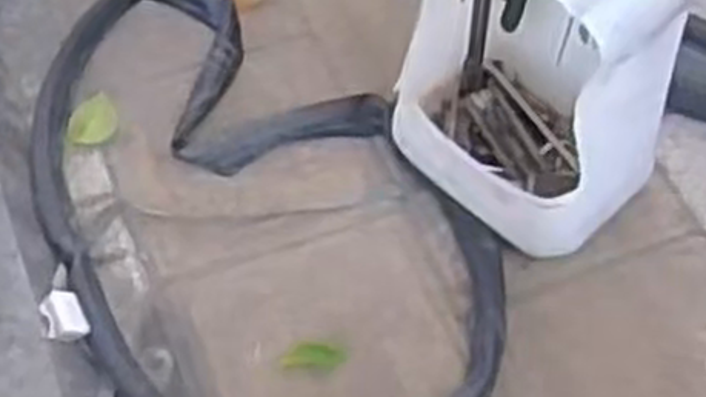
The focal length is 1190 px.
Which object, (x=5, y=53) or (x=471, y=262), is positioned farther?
(x=5, y=53)

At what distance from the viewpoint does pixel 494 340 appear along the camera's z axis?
3.361 feet

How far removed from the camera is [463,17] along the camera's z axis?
43.52 inches

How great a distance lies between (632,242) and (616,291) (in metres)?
0.050

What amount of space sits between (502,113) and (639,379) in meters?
0.283

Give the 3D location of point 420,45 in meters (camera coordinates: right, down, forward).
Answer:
(0.062, -0.141, 1.086)

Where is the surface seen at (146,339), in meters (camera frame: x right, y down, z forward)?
(-0.183, 0.125, 1.060)

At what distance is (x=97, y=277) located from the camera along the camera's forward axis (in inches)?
42.30

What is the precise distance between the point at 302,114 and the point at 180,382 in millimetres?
300

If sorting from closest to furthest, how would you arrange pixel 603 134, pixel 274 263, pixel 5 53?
pixel 603 134
pixel 274 263
pixel 5 53

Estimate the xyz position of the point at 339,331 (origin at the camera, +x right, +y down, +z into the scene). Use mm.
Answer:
(-12, 117, 1051)

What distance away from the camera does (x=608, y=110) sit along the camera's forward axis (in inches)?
37.80

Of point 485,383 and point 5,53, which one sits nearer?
point 485,383

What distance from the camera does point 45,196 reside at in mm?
1116

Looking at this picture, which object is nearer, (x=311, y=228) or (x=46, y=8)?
(x=311, y=228)

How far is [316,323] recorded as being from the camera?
1.053 meters

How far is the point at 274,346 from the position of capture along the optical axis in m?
1.041

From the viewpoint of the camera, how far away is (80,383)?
1.004 metres

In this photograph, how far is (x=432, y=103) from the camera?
118.2 cm

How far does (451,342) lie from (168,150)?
1.092ft

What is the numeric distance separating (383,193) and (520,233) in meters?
0.161

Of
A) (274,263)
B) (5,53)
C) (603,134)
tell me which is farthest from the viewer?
(5,53)

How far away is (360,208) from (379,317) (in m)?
0.116
